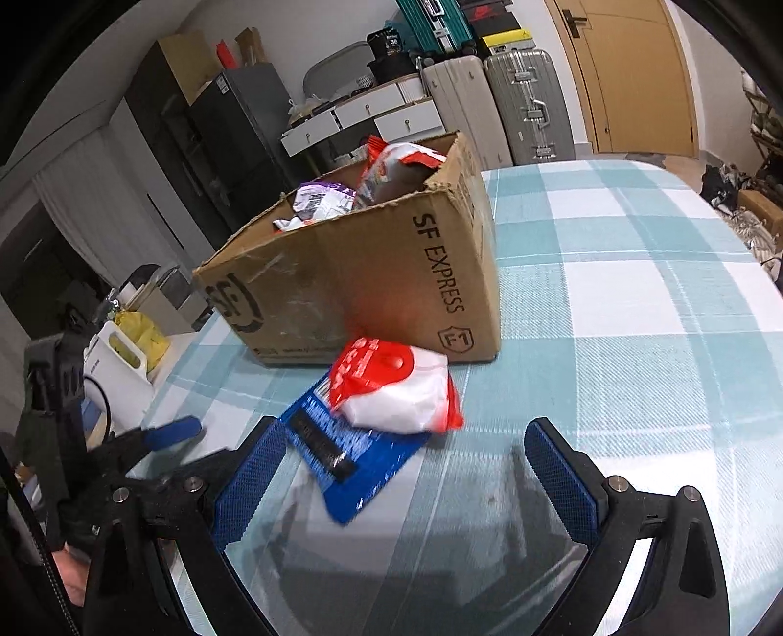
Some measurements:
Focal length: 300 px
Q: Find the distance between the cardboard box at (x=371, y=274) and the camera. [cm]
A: About 15.0 centimetres from the camera.
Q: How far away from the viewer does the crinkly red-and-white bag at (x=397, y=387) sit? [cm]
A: Depth: 14.1 centimetres.
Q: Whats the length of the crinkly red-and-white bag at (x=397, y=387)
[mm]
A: Roughly 68 millimetres.
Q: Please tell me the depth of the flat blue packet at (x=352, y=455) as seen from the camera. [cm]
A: It's roughly 14.6 centimetres from the lens.
